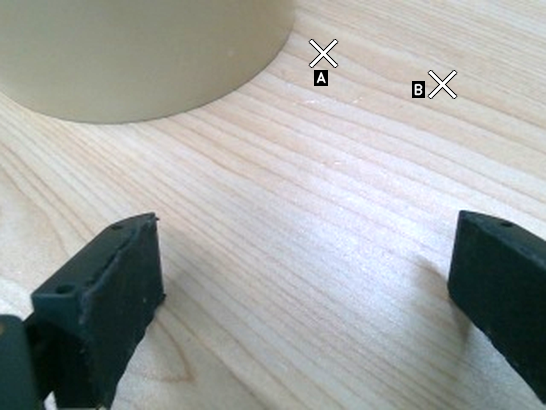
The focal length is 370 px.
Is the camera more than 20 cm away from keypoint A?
no

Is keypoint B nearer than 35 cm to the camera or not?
yes

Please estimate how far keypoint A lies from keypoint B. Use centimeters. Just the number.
4.7

